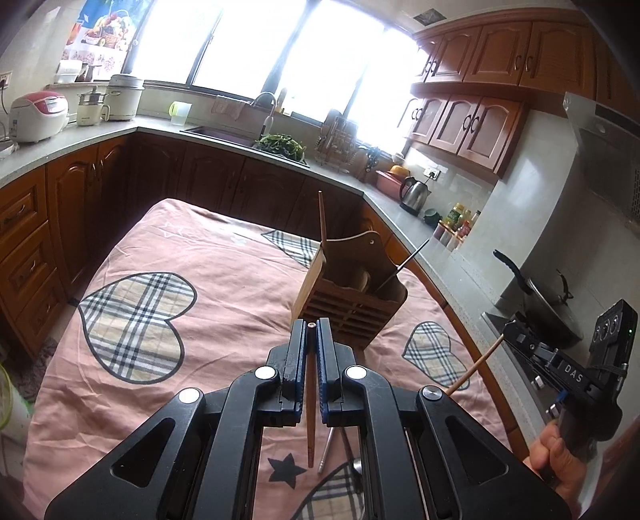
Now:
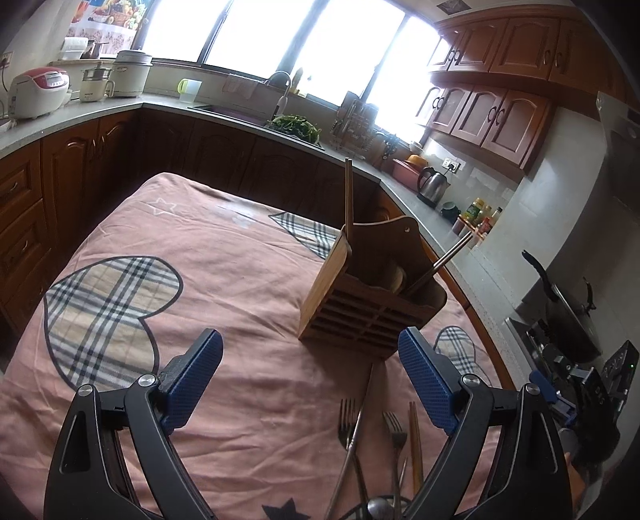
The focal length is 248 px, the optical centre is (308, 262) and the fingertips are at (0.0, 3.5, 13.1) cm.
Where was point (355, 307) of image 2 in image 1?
[333, 305]
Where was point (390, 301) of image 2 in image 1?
[360, 298]
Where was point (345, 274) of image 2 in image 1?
[322, 279]
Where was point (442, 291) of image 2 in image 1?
[403, 288]
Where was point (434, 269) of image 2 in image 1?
[399, 272]
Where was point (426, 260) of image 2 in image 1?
[390, 265]
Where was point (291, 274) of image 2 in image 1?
[282, 283]
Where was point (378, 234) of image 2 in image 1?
[348, 247]
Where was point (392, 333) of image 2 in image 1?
[366, 324]
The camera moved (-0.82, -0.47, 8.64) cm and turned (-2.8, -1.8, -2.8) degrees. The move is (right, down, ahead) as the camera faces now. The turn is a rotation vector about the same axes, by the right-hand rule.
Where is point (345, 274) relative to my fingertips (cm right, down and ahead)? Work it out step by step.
In image 1: (322, 279)
Lens distortion: small
Without the rotation = (322, 279) rotated by (2.8, 1.8, 2.8) degrees = (329, 268)
Shift in x = 329 − 345 = -16 px
Pixels from centre = 329 − 308 = 21 px
Depth = (focal length × move right − pixels from centre × move ahead) / shift = (248 × (-0.82) − 21 × 8.64) / (-16) = (-203.36 − 181.44) / (-16) = -384.8 / (-16) = 24.1 cm
Right of the camera = (x − centre x) × depth / focal length = (345 − 308) × 24.1 / 248 = 3.6 cm
Down from the camera = (y − centre y) × depth / focal length = (274 − 262) × 24.1 / 248 = 1.2 cm
Offset = (right, down, depth) − fingertips = (3.6, 1.2, 24.1) − (0.0, 3.5, 13.1) = (3.6, -2.3, 11.0) cm
Between the fingers? no
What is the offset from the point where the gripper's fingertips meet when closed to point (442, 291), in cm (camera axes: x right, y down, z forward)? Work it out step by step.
In image 1: (403, 288)
Lens distortion: too large to triangulate
Estimated depth ≈ 27.5 cm
Right of the camera ≈ 16.7 cm
Down from the camera ≈ 3.6 cm
Offset = (right, down, depth) − fingertips = (16.7, 3.6, 27.5) − (0.0, 3.5, 13.1) = (16.7, 0.1, 14.4) cm
Between the fingers? no
